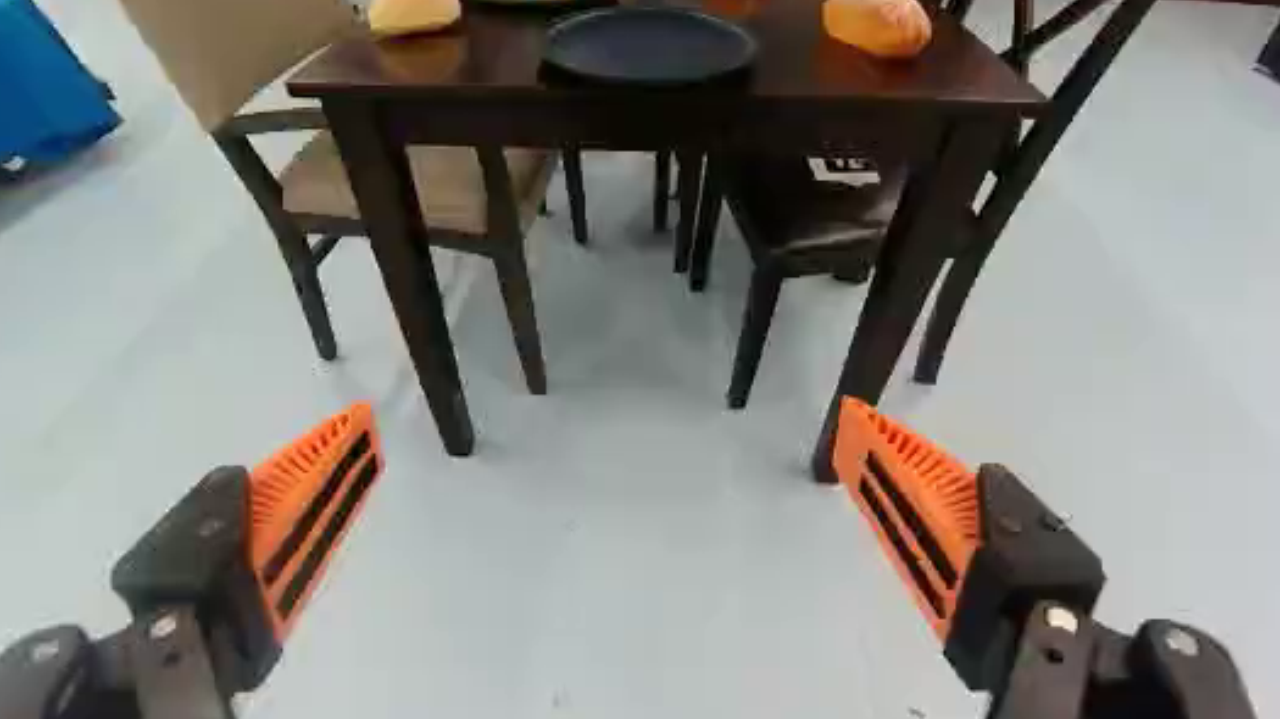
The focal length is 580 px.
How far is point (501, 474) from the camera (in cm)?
101.6
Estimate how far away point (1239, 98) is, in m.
2.225
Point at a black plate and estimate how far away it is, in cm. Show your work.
Position in the image: (620, 47)
Edges: (544, 47), (757, 47)
Size in the image = 757 − 544 = 213 px
True size ≈ 22.4 cm
Depth = focal length × true size / size in the image = 580 × 22.4 / 213 = 61.0 cm
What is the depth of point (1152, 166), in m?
1.801
